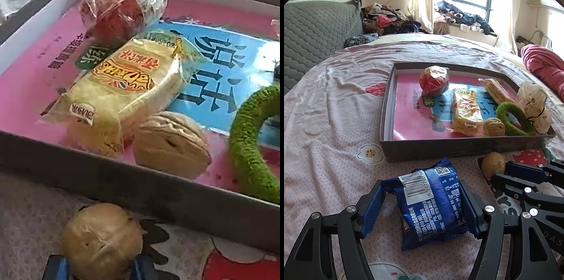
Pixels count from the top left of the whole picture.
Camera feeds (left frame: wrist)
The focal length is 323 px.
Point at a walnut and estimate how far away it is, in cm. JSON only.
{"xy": [101, 243], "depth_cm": 12.3}
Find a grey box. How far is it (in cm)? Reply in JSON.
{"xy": [21, 161], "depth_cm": 15.7}
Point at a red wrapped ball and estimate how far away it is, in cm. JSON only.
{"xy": [119, 6], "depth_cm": 18.7}
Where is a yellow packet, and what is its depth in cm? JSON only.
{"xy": [125, 85], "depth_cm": 15.7}
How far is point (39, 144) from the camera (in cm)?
14.0
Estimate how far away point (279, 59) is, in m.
0.199
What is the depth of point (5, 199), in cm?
16.4
